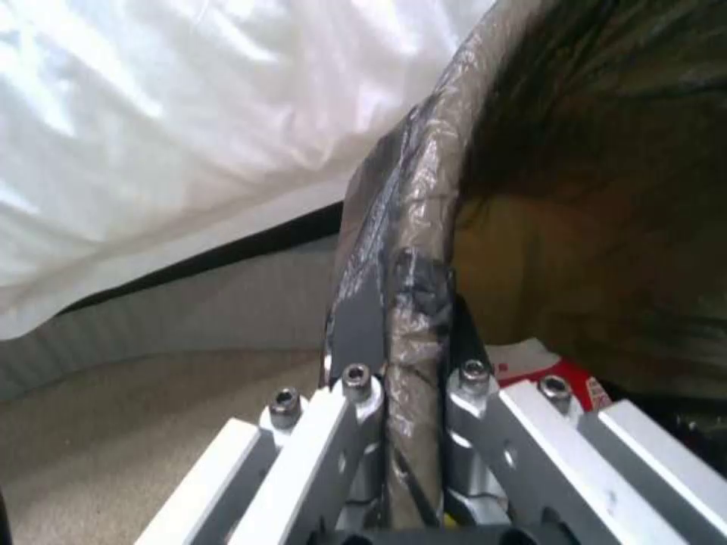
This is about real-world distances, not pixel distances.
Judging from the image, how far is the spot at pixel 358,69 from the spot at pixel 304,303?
approx. 33.8 centimeters
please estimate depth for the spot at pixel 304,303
approx. 64.3 centimeters
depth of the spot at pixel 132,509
approx. 50.3 centimeters
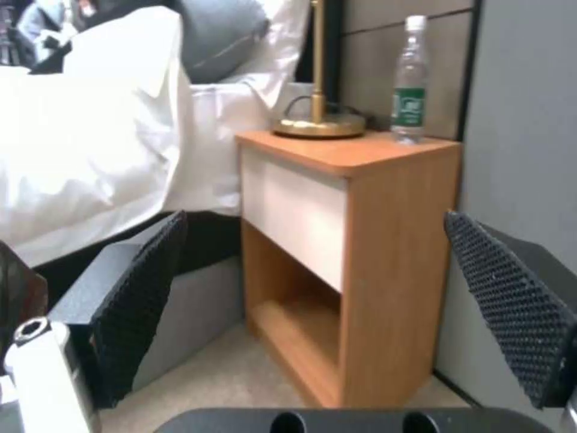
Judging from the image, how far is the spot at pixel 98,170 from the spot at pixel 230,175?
approx. 28.7 centimeters
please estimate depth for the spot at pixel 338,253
approx. 46.8 centimeters
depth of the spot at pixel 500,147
approx. 54.9 centimeters
